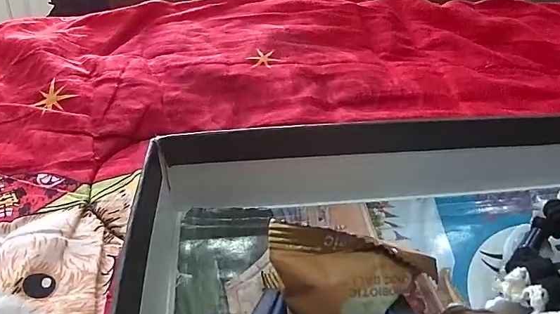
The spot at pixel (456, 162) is 2.0cm above the table.
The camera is 16.1cm above the table.
